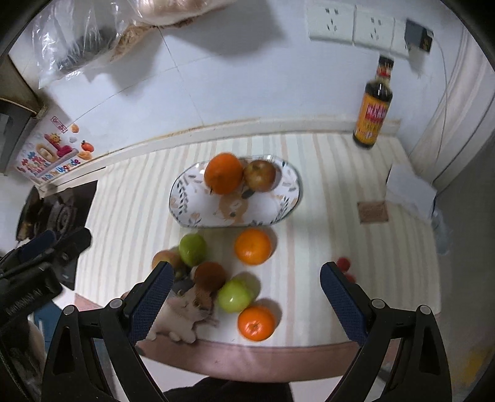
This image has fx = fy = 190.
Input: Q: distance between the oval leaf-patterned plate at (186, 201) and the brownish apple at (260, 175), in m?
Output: Looks like 0.178 metres.
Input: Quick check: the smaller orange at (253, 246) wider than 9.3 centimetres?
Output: no
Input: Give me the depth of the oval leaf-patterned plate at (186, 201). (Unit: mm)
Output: I'd estimate 412 millimetres.
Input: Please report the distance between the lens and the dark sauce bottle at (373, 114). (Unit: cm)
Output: 30.2 centimetres.
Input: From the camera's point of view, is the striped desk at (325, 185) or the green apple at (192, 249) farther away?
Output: The striped desk is deeper.
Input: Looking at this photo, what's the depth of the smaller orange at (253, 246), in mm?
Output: 308 millimetres.
